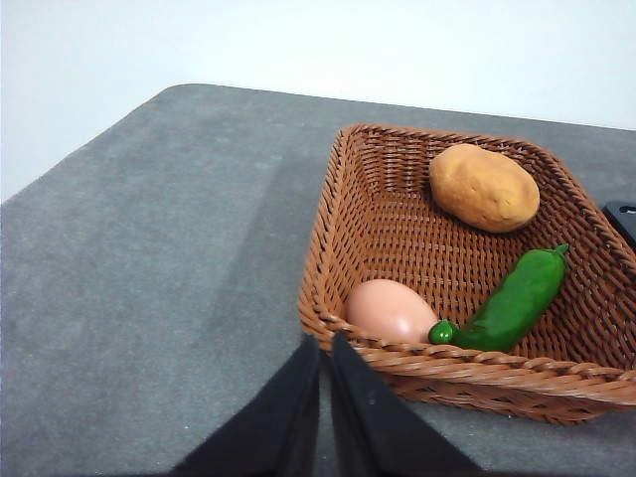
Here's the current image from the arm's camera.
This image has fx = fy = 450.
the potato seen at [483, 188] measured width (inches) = 2.5
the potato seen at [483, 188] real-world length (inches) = 3.7
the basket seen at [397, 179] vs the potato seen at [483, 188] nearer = potato
